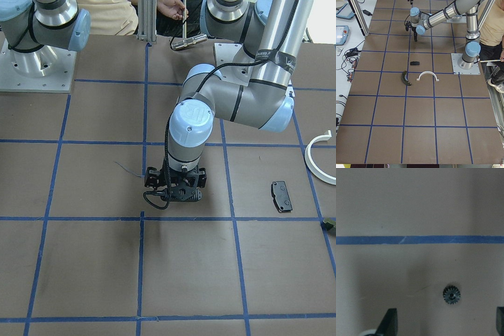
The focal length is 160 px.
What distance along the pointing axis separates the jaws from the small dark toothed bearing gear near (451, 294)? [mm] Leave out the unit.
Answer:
51
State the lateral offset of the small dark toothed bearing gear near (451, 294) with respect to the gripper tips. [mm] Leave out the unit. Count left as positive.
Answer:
-11
